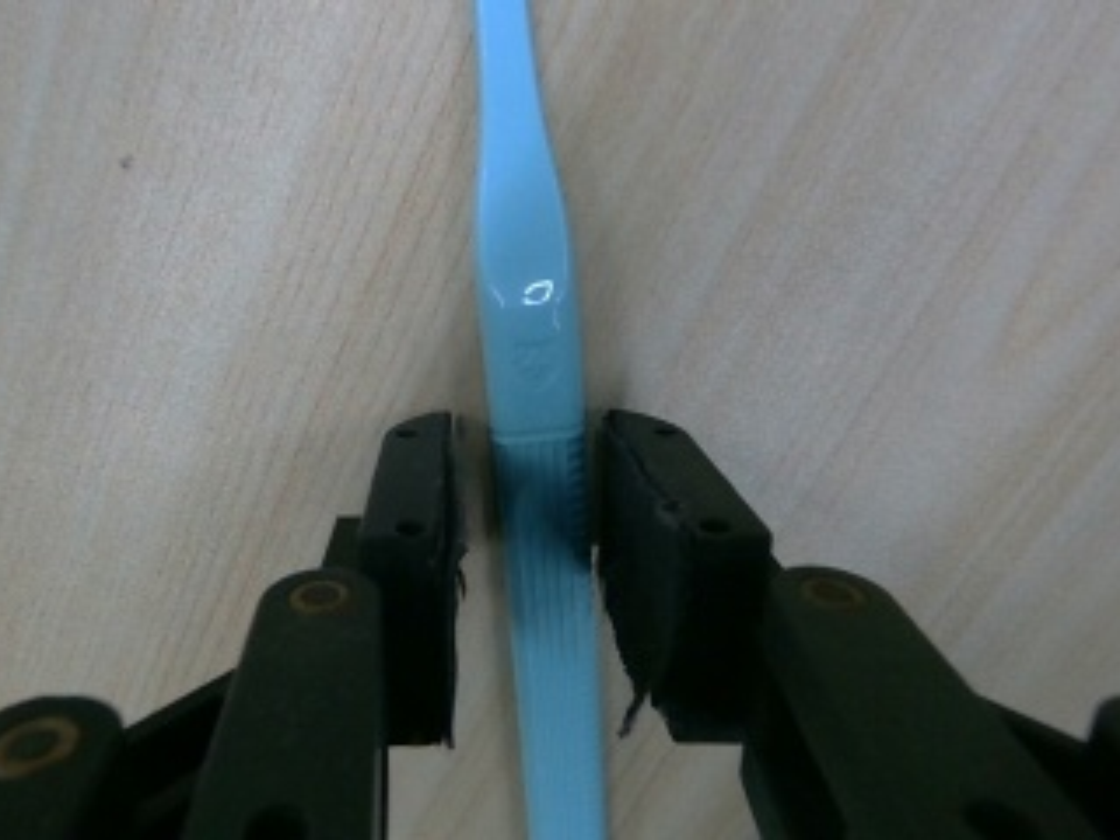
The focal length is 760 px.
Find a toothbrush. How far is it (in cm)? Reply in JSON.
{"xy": [523, 250], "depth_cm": 9.0}
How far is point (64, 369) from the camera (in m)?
0.11
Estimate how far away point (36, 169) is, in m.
0.10
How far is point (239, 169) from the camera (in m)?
0.10
